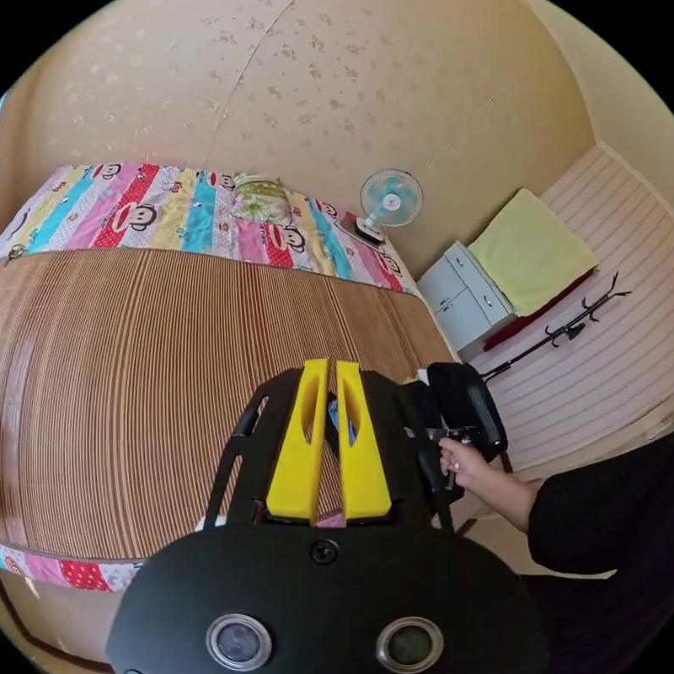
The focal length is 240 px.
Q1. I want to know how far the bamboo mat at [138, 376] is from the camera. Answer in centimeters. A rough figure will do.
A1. 42

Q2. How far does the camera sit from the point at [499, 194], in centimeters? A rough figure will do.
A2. 185

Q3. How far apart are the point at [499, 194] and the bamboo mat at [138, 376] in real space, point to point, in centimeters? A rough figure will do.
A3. 298

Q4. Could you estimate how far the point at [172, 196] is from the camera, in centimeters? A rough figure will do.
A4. 87

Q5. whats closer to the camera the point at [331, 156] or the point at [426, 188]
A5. point at [331, 156]

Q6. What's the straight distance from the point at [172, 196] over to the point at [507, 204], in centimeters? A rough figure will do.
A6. 286

